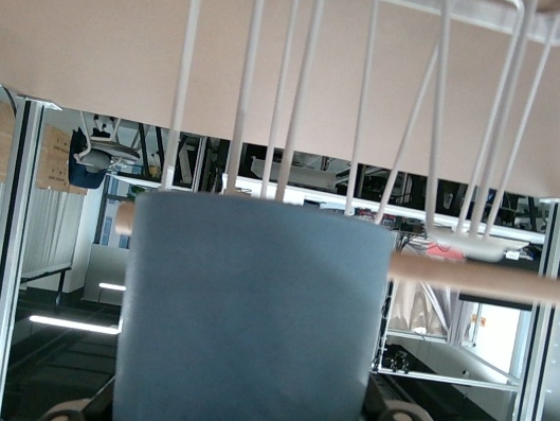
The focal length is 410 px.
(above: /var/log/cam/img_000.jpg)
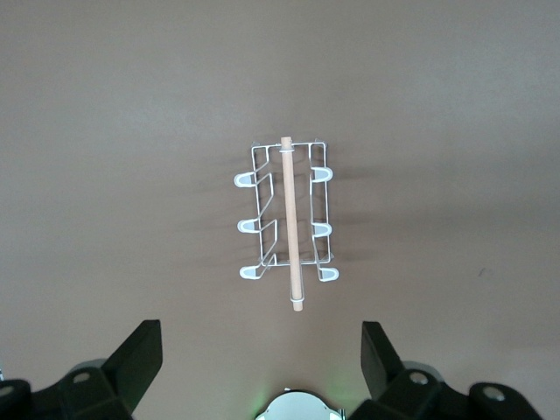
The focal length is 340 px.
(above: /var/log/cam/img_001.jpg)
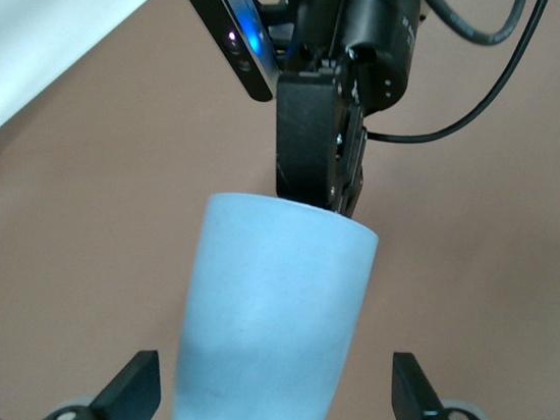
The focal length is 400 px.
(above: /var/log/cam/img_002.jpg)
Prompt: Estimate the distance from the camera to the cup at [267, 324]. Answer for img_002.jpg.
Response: I'd say 15 centimetres.

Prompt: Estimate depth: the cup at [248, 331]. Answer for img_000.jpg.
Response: Looks like 10 centimetres.

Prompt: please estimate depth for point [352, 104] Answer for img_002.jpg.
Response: The camera is 20 centimetres from point [352, 104].

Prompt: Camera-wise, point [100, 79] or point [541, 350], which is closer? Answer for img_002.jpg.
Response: Point [541, 350] is nearer.

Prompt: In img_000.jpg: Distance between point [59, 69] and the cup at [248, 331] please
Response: Looks like 60 centimetres.

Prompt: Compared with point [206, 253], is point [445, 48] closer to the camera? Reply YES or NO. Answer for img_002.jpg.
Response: NO

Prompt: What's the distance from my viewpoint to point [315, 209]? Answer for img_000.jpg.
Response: That's 10 centimetres.

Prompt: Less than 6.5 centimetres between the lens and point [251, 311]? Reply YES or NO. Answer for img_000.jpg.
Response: NO

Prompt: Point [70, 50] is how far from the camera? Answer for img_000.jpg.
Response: The depth is 49 centimetres.

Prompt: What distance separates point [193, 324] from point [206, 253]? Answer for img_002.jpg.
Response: Best guess: 3 centimetres.

